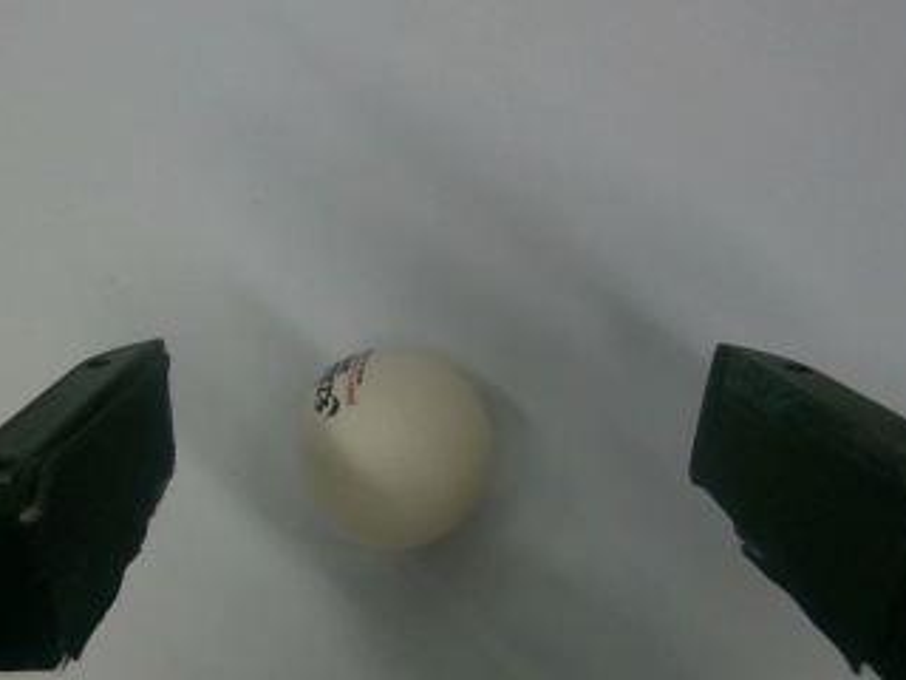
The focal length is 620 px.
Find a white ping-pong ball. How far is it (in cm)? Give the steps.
Position in the image: (394, 449)
Edge pixels: (399, 349), (399, 548)
Size in the image = 548 − 349 = 199 px
True size ≈ 3.7 cm
Distance from the camera = focal length × true size ÷ size in the image = 620 × 3.7 ÷ 199 = 11.5 cm
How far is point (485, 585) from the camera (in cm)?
13.9
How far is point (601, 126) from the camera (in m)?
0.168
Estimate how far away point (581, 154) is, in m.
0.166
